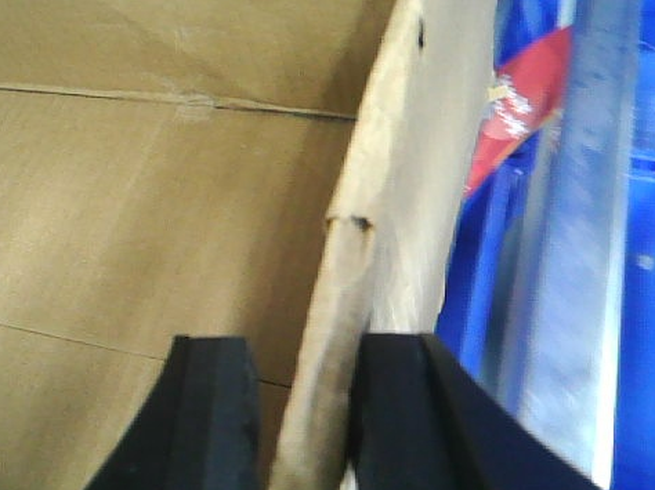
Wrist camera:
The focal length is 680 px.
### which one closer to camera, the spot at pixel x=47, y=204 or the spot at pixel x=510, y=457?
The spot at pixel x=510, y=457

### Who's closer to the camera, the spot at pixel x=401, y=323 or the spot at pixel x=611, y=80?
The spot at pixel x=401, y=323

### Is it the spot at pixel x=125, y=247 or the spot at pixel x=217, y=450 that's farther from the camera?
The spot at pixel x=125, y=247

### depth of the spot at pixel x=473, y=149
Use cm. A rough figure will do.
33 centimeters

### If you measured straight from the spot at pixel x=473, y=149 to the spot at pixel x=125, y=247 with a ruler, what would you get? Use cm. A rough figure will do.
18 centimeters

